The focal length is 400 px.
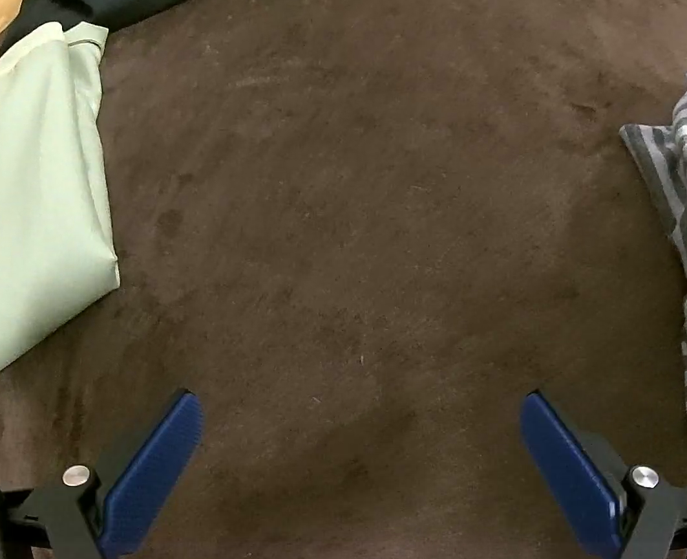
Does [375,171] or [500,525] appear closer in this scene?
[500,525]

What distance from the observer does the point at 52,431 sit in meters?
0.152

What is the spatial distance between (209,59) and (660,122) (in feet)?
1.011

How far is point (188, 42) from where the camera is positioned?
24.4 centimetres

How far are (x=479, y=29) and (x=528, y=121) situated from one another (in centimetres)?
9.2

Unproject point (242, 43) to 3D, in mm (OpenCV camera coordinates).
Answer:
(-71, -163, 234)

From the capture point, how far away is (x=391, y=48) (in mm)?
217

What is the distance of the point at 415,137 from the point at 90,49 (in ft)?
0.856

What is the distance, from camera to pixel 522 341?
150 mm

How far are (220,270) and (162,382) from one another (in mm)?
57

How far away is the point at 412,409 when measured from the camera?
5.67 inches

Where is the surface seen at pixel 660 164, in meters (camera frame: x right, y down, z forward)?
(0.186, -0.069, 0.171)

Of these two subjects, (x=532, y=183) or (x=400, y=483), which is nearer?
(x=400, y=483)

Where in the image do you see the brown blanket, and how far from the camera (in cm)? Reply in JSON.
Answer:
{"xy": [353, 176], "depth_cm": 18.2}

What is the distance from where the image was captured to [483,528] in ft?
0.407

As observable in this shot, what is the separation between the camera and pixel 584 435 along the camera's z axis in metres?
0.078

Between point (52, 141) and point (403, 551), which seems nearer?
point (403, 551)

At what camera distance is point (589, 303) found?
0.153 m
